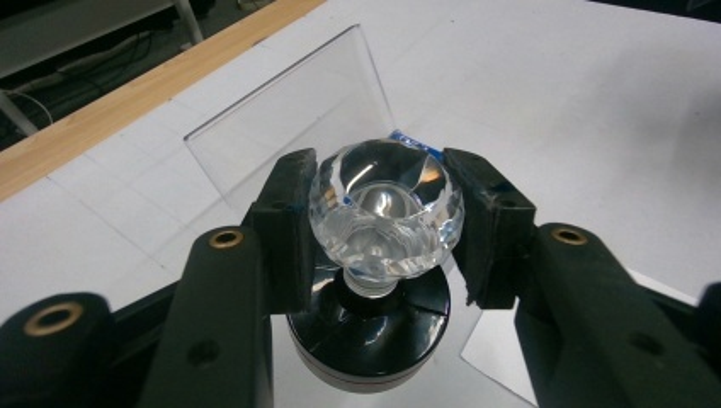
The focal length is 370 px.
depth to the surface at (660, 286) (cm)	22
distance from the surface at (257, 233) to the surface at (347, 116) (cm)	19
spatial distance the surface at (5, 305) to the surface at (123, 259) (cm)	7
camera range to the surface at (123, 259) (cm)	24
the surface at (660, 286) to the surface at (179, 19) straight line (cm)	207
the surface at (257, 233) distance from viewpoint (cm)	8
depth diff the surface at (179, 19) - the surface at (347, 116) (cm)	149
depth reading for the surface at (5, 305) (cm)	22
